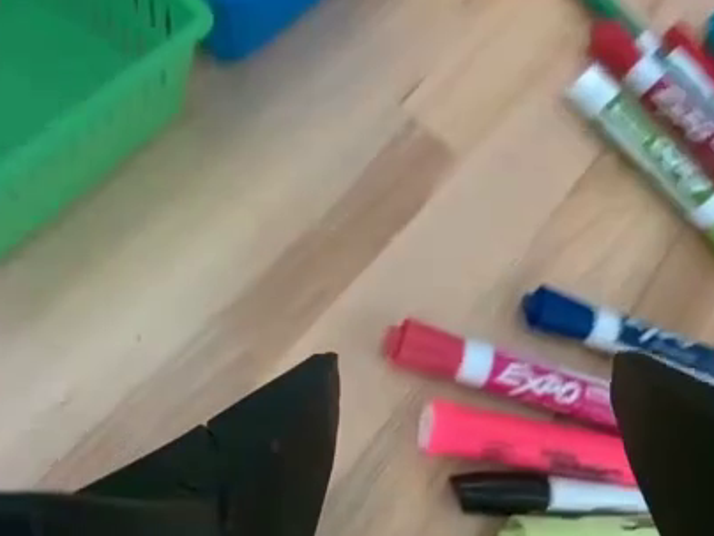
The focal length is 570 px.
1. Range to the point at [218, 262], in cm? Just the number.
21.9
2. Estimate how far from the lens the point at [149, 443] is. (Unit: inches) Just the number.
7.8
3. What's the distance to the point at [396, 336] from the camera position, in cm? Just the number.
20.7
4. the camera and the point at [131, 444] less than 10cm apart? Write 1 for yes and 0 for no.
0
